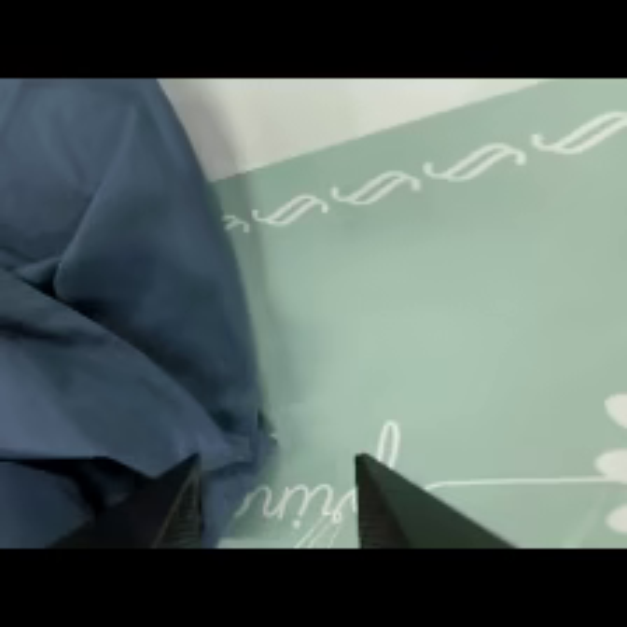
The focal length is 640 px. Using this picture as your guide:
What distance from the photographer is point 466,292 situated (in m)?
0.230

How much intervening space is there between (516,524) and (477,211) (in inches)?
4.58

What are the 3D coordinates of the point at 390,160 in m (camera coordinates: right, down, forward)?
(0.042, -0.067, 0.230)

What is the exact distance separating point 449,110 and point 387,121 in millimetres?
22

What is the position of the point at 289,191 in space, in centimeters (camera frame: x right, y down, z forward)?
(0.7, -6.1, 25.1)

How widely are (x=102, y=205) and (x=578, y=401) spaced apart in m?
0.199

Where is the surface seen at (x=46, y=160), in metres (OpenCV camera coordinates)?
(-0.103, -0.086, 0.294)

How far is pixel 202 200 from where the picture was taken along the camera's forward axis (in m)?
0.263

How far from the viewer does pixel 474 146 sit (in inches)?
8.50

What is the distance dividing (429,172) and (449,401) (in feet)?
0.280

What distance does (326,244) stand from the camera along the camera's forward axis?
0.820 feet

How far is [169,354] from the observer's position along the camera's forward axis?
0.280 m

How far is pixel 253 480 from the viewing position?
0.936 feet

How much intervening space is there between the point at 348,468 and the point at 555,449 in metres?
0.083

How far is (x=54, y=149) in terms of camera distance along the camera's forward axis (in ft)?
0.954

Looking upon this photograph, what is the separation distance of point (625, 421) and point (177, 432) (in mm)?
163

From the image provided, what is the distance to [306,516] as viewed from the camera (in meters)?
0.288

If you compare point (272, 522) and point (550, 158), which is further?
point (272, 522)

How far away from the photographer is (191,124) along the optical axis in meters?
0.264
